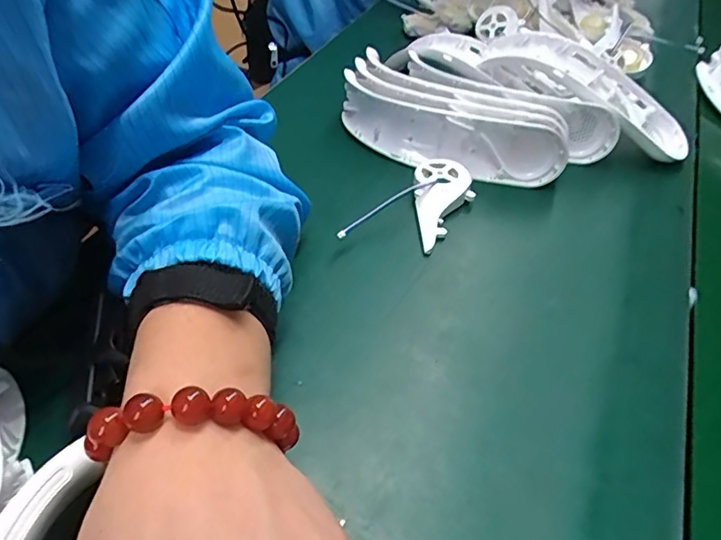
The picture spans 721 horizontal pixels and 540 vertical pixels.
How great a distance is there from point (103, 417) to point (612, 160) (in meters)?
0.450

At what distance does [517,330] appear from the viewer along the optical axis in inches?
13.33

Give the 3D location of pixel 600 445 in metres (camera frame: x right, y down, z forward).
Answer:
(0.128, 0.094, 0.285)

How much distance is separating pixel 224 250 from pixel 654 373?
10.22 inches

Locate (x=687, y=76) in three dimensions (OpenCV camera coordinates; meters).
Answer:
(0.358, -0.213, 0.588)

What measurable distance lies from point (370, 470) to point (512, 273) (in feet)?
0.586

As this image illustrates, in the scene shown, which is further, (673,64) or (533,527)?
(673,64)

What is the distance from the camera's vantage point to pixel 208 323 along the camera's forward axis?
22.8 cm

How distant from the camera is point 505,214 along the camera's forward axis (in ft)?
1.394

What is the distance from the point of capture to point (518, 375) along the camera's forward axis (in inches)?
12.46

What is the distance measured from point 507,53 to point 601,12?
0.203 metres

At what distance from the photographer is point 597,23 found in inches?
22.59

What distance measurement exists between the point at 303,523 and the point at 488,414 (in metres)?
0.145

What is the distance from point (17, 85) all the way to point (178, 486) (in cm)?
14.9

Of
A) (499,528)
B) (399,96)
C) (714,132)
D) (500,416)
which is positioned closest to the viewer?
(499,528)

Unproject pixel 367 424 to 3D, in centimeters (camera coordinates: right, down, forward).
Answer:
(0.4, 8.3, 28.8)

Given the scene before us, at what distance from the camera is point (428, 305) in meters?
0.349

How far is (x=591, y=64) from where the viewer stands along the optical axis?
0.473 m

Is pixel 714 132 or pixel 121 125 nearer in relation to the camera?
pixel 121 125

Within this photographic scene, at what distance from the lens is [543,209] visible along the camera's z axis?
1.411 ft

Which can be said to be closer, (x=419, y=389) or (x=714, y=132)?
(x=419, y=389)

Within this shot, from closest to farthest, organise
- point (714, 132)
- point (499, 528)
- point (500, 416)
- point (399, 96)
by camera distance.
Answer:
1. point (499, 528)
2. point (500, 416)
3. point (399, 96)
4. point (714, 132)

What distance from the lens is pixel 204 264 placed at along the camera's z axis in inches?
9.82
